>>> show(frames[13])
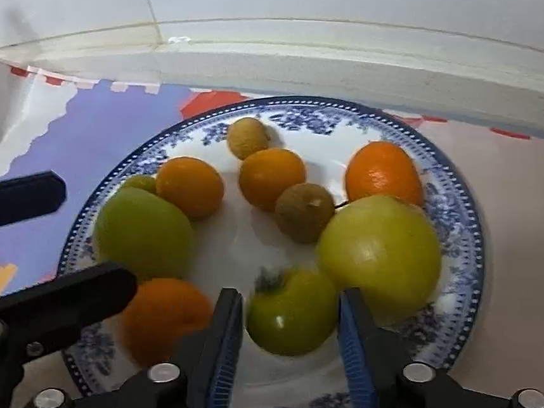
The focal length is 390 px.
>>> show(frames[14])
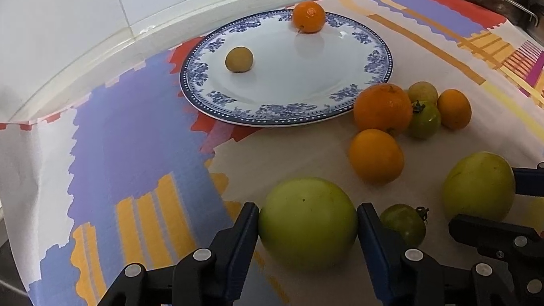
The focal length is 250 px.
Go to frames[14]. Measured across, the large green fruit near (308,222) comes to 0.04 m.
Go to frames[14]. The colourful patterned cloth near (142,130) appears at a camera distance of 0.19 m.
